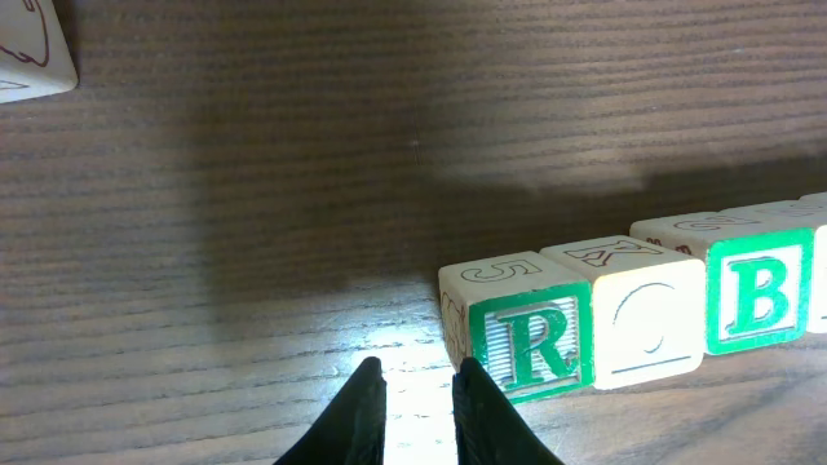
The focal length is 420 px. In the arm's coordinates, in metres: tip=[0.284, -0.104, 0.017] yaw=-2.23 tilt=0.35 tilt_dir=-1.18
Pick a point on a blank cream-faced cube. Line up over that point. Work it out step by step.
Blank cream-faced cube: at (648, 278)
Spot straight below the gripper: (395, 333)
Offset right in the image ~ 0.056 m
Offset up in the image ~ 0.022 m
Image right, in the arm's axes = (cos(yaw), sin(yaw)) = (cos(-2.23), sin(-2.23)) = (-0.612, -0.790)
Image up, in the arm's axes = (-sin(yaw), cos(yaw)) = (0.790, -0.612)
Move = offset right * image right + offset up * image up = 0.056 * (-0.612, -0.790) + 0.022 * (0.790, -0.612) = (-0.017, -0.058) m
New position = tip + move = (0.284, -0.104) + (-0.017, -0.058) = (0.267, -0.162) m
Distance to move = sqrt((-0.017)**2 + (-0.058)**2) = 0.060 m
Lined up before moving (within 0.02 m)? 0.060 >= 0.02, so no
